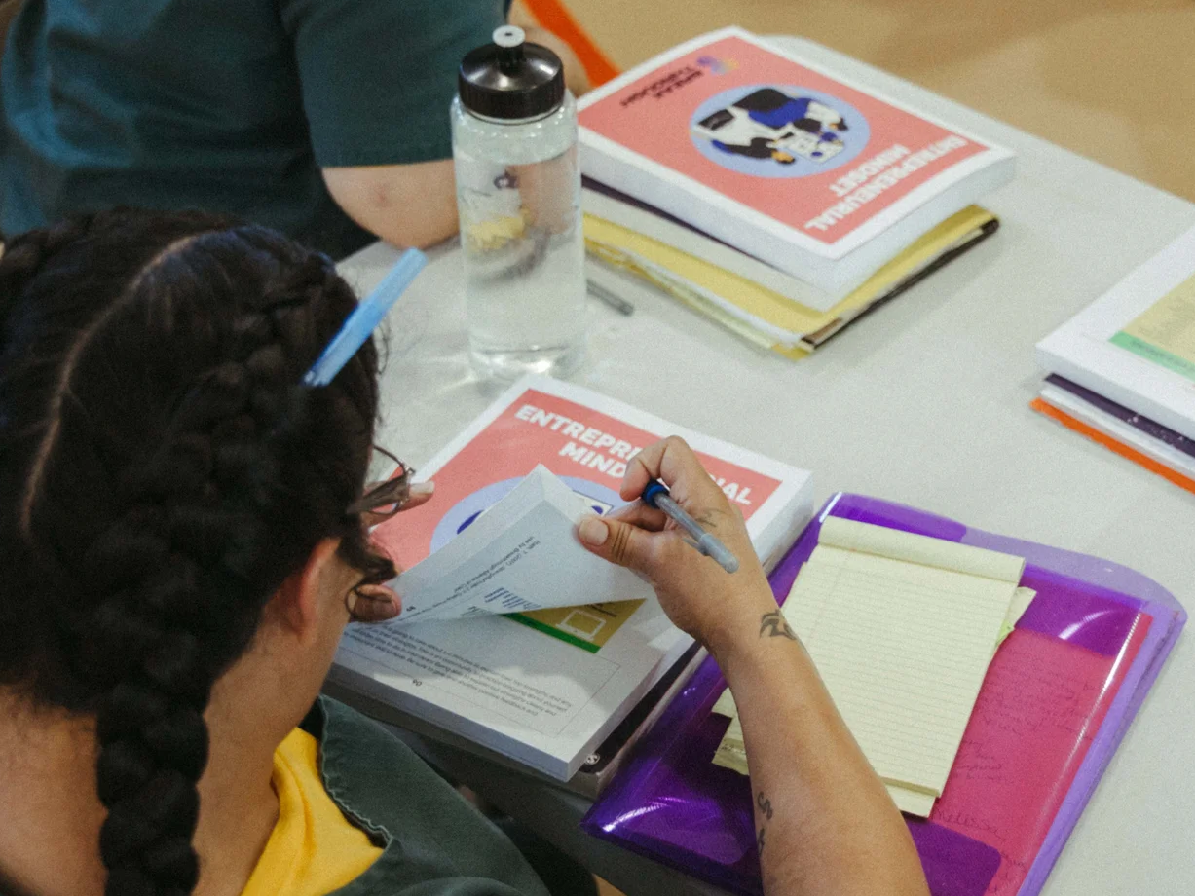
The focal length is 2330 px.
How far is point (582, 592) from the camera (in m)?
1.307
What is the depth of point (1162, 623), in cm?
136.2
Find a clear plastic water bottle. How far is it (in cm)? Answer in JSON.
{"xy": [518, 209], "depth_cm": 147.5}
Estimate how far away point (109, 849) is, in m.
1.030
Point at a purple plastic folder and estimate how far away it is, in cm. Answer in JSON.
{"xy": [991, 768], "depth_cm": 127.8}
